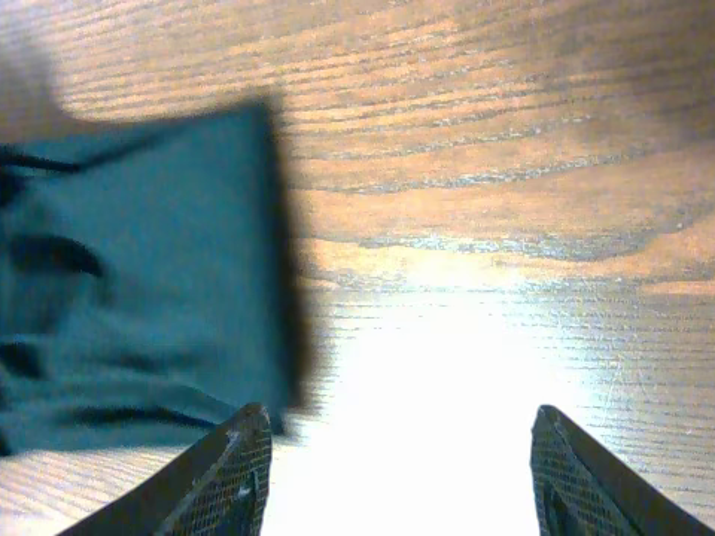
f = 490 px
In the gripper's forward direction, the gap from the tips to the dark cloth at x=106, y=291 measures 19.2 centimetres.
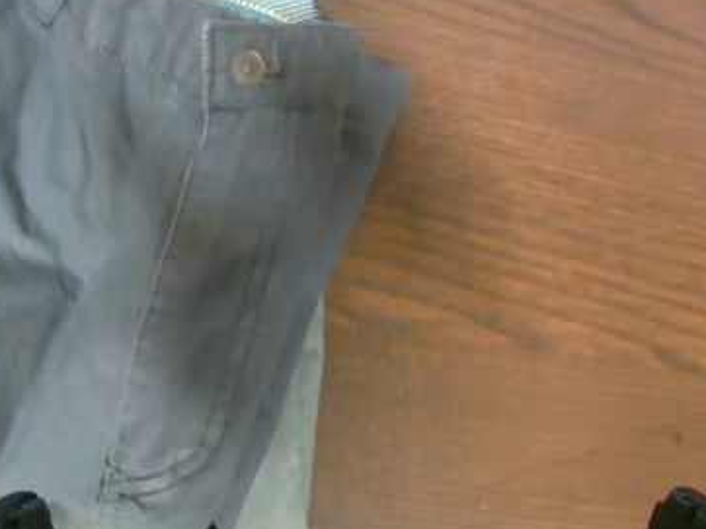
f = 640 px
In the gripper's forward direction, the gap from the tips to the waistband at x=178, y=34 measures 21.6 centimetres.
